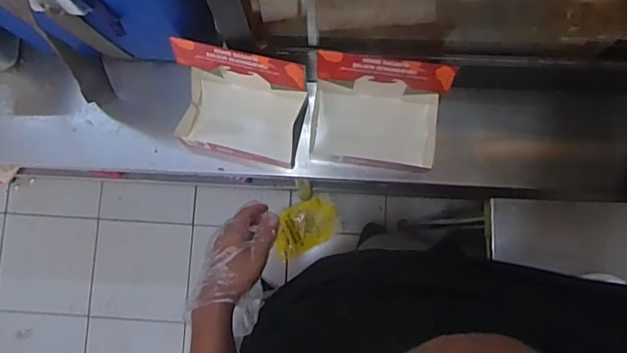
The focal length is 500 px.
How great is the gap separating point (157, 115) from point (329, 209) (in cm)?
81.1

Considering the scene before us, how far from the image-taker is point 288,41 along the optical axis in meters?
0.660

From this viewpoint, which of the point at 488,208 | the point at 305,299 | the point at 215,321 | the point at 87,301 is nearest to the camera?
the point at 215,321

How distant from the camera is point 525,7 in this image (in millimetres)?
611

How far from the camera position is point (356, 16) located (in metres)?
0.636

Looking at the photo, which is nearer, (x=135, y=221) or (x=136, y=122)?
(x=136, y=122)

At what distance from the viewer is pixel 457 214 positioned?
4.923 ft

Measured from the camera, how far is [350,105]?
0.765 meters

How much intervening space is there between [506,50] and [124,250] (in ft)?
3.984

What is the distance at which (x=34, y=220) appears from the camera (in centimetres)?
148.5

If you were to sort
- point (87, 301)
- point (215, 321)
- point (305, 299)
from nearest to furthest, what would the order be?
point (215, 321), point (305, 299), point (87, 301)

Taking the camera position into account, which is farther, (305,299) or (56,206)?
(56,206)

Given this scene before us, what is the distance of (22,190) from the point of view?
1.483 metres

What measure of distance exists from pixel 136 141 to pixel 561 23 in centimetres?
61.6

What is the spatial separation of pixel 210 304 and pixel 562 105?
1.942ft

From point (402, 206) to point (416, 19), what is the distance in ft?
3.101

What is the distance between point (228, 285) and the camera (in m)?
0.558

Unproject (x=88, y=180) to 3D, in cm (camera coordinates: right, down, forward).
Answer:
(-67.1, 1.1, 149.9)

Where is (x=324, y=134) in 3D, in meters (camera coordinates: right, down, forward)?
(0.017, -0.065, 0.771)

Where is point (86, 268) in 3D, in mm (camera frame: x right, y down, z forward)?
(-656, 266, 1449)

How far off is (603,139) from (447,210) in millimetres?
780

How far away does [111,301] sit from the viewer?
1.448 metres

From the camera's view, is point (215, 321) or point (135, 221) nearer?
point (215, 321)
